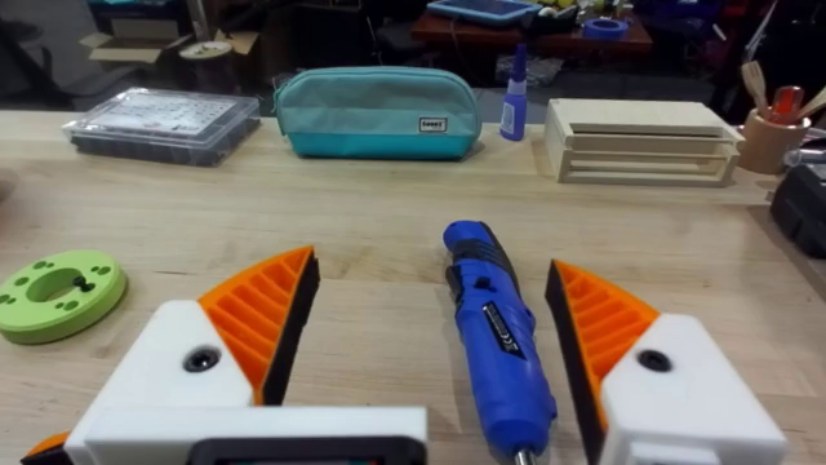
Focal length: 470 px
In this image, is the teal pouch narrower than 5 cm?
(A) No (B) Yes
-> (A)
Estimate the camera's range to the teal pouch.
(A) 55.7 cm (B) 111.1 cm
-> (A)
The teal pouch — how long is it?
(A) 39.2 cm (B) 24.1 cm
-> (B)
In this picture, how far from the camera is the blue screwdriver?
(A) 31.1 cm (B) 47.2 cm
-> (A)
